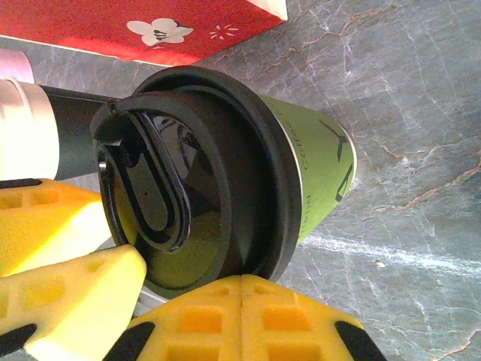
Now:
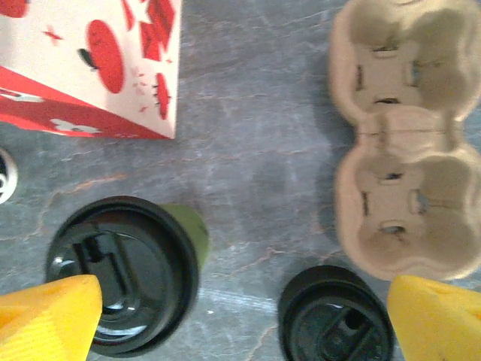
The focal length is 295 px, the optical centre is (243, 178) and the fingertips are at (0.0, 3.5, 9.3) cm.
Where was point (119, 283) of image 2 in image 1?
[161, 190]
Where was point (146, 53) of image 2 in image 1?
out of view
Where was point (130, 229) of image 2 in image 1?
[155, 101]
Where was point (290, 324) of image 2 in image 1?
out of view
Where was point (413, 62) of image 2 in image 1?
out of view
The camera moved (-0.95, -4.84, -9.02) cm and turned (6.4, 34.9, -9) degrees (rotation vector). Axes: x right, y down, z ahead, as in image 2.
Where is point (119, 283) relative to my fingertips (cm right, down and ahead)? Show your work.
Match in image 1: (161, 190)
Lens distortion: small
With the camera's turn undone = (161, 190) rotated by (-6.4, -34.9, 9) degrees = (-121, 200)
Disparity in x = -121 - 119 = -240 px
Pixels from centre = -121 - 243 = -364 px
Depth = (focal length * move right - pixels from centre * move ahead) / disparity = (295 * (-0.95) - (-364) * (-9.02)) / (-240) = (-280.25 - 3283.28) / (-240) = -3563.53 / (-240) = 14.8 cm
Right of the camera = (x - centre x) * depth / focal length = (119 - 243) * 14.8 / 295 = -6.2 cm
Down from the camera = (y - centre y) * depth / focal length = (283 - 178) * 14.8 / 295 = 5.3 cm
Offset = (right, down, depth) - fingertips = (-6.2, 5.3, 14.8) - (0.0, 3.5, 9.3) = (-6.2, 1.8, 5.5) cm
Would the fingertips close on that exact spot? no
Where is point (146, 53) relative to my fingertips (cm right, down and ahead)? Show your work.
Match in image 1: out of view, so can't triangulate
Depth ≈ 21.4 cm
Right of the camera = (x - centre x) * depth / focal length = (146 - 243) * 21.4 / 295 = -7.0 cm
Down from the camera = (y - centre y) * depth / focal length = (53 - 178) * 21.4 / 295 = -9.1 cm
Offset = (right, down, depth) - fingertips = (-7.0, -9.1, 21.4) - (0.0, 3.5, 9.3) = (-7.0, -12.6, 12.1) cm
Would the fingertips close on that exact spot? no
